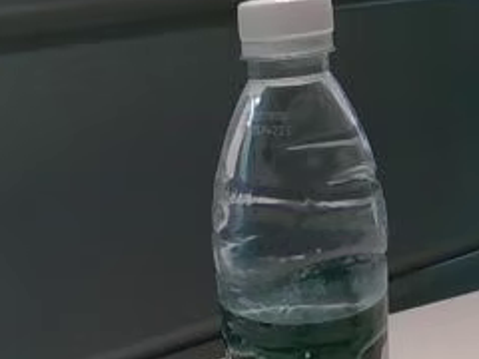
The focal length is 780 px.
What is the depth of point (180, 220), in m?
1.015
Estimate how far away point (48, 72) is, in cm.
88.9
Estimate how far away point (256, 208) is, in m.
0.263
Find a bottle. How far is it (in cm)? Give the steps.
Pixel: (298, 202)
Edges: (220, 301), (386, 293)
Size in the image = sqrt((386 - 220)**2 + (301 - 293)**2) = 166 px
True size ~ 5.8 cm
Depth = focal length * true size / size in the image = 780 * 5.8 / 166 = 27.3 cm
